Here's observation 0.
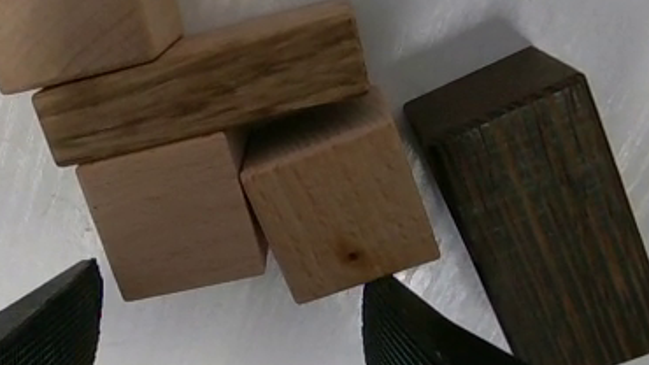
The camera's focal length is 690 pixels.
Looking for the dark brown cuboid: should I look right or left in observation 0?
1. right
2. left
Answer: 1. right
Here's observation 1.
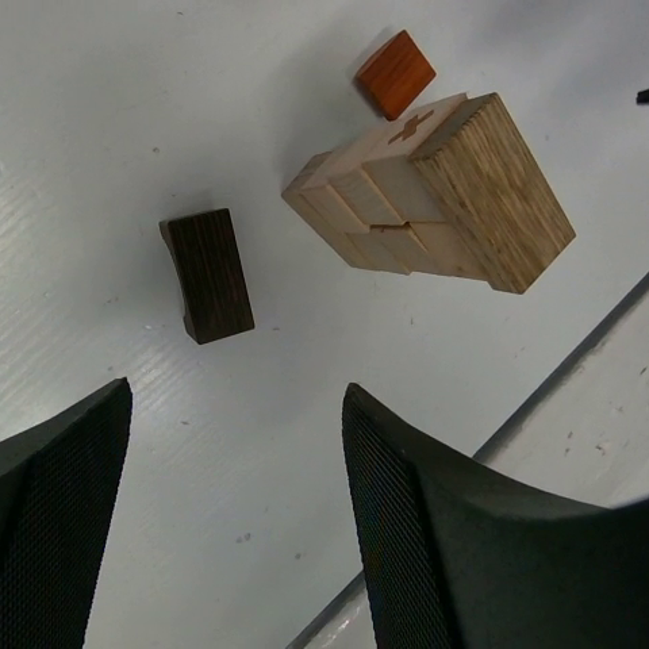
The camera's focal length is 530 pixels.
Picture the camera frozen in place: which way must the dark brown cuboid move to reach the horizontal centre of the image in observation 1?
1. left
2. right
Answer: 2. right
